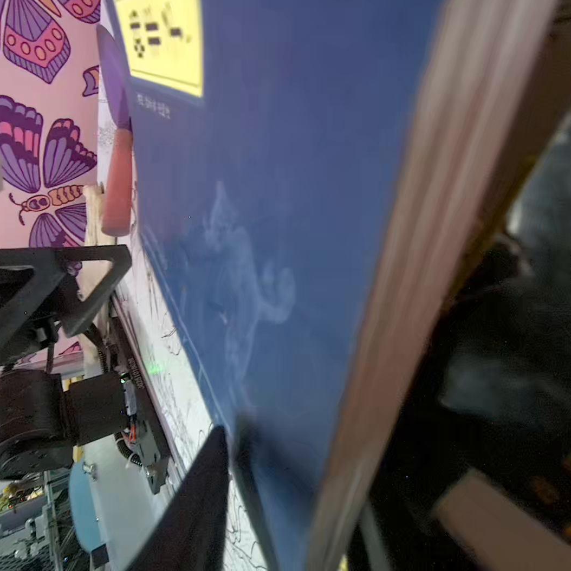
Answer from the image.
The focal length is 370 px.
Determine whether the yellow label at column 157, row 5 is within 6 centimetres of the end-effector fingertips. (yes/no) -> No
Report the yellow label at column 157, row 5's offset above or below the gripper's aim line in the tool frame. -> Up: 9.6 centimetres
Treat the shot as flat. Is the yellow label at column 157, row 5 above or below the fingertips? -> Above
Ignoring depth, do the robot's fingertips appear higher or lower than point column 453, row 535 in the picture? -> Higher
